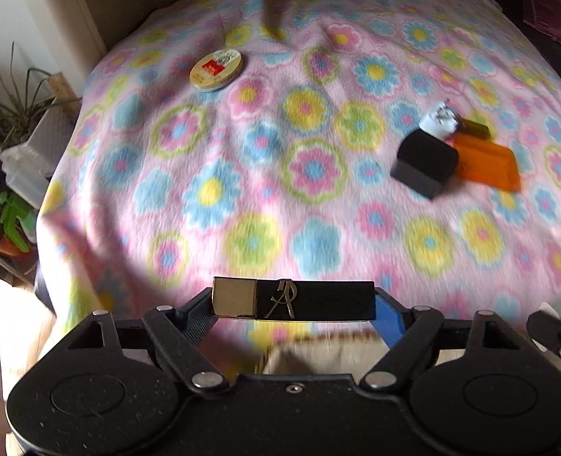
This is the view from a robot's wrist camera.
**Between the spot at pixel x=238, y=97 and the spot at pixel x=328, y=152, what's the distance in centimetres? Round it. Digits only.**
12

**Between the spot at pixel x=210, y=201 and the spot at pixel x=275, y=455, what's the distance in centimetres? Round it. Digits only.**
25

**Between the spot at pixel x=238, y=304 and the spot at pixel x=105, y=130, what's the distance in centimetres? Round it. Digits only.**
30

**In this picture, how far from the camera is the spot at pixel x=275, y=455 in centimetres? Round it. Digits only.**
4

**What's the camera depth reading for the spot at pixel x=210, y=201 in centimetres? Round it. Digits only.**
27

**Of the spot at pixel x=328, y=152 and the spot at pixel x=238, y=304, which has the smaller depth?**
spot at pixel x=238, y=304

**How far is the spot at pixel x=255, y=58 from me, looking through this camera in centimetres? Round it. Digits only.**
34

